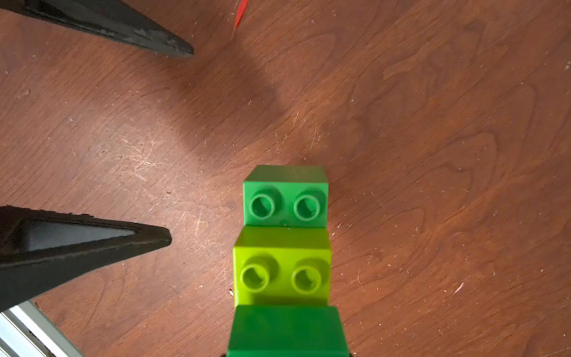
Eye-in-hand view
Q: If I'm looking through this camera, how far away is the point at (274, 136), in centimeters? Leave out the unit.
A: 23.9
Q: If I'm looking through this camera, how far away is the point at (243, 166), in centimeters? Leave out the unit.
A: 24.4
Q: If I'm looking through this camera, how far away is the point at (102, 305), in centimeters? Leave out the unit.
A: 27.2
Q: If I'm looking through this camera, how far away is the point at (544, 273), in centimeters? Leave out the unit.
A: 25.9
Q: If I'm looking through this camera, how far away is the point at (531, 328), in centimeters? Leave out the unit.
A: 27.0
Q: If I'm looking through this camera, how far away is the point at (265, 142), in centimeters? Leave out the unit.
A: 24.0
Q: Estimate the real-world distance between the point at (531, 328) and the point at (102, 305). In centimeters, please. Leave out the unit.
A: 39.9
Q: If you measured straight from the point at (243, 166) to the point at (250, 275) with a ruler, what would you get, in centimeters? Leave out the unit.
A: 15.5
